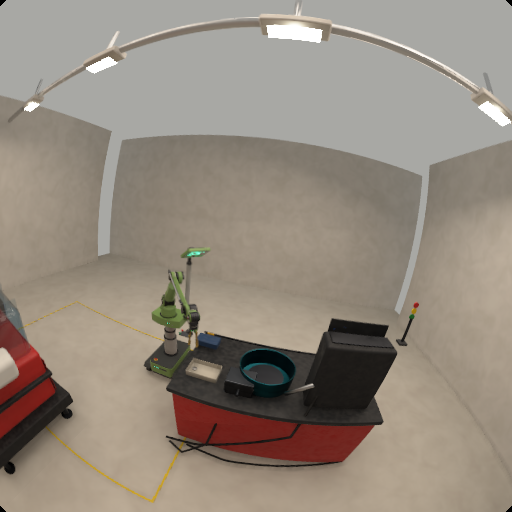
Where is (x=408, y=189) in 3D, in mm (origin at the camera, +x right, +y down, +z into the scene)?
(4406, -1921, 4942)

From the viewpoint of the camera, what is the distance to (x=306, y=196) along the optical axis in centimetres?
546.8

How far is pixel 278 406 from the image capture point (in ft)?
4.34

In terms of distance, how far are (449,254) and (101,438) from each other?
5924 millimetres

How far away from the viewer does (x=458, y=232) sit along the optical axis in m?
2.85

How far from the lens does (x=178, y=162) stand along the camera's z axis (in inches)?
228.25

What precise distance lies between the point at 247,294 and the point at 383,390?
3.90 m

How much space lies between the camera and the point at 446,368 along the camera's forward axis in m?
2.40

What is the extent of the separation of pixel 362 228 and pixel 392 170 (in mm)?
1976

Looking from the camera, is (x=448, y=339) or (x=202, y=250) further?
(x=448, y=339)

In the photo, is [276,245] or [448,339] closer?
[448,339]

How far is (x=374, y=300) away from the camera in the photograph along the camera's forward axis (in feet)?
18.59

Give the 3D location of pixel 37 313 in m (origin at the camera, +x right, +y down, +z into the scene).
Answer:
(-3.959, 1.042, 2.360)

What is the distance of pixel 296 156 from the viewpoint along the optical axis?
530.6cm

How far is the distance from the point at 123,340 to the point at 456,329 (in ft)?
18.28

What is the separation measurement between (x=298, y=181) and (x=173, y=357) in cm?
496.6

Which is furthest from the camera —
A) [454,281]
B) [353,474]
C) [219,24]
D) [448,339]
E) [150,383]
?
[454,281]

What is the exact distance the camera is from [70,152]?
3706 millimetres

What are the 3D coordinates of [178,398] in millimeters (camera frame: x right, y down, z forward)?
(-601, 1105, 1345)

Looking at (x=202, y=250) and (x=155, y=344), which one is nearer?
(x=202, y=250)

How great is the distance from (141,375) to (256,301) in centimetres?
334.2

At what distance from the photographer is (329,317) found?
4.75 meters

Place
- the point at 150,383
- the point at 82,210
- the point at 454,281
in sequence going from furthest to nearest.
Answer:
the point at 82,210 > the point at 454,281 > the point at 150,383
